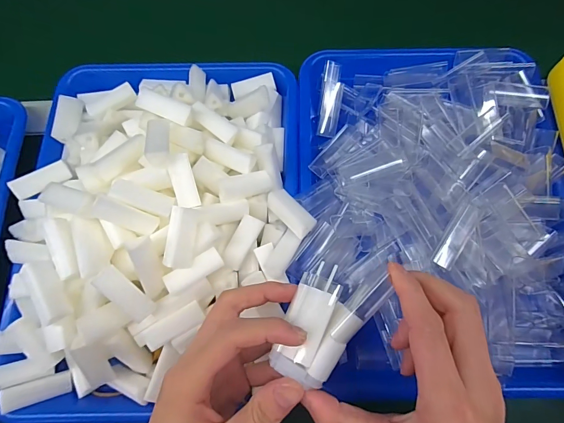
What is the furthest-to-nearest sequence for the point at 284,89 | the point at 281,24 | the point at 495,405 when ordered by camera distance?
the point at 281,24, the point at 284,89, the point at 495,405

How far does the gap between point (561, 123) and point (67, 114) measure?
1.568ft

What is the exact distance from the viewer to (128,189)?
0.274 meters

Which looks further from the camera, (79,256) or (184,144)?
(184,144)

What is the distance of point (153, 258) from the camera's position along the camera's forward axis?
0.879ft

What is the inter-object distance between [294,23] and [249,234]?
939 mm

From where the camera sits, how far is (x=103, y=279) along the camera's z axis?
0.854ft

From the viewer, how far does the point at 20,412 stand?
29.0 centimetres

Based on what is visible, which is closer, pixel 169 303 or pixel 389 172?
pixel 169 303

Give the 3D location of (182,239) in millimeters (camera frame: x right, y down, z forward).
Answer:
(-73, 21, 264)

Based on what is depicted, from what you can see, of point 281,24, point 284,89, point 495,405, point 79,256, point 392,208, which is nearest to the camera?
point 495,405

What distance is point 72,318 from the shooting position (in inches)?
10.56

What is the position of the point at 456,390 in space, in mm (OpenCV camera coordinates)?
(87, 89, 168)

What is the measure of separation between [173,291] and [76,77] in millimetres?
264

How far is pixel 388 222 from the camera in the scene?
29.3 cm

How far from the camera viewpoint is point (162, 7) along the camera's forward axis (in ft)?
3.119

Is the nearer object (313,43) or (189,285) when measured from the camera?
(189,285)

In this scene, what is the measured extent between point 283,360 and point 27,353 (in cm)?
21.6

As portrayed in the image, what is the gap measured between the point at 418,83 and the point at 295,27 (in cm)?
80.5

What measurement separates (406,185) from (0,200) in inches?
14.69

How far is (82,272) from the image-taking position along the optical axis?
0.867ft

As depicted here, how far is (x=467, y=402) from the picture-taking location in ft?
0.540

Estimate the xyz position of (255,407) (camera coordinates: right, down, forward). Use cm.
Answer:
(-1.5, 11.4, 20.6)
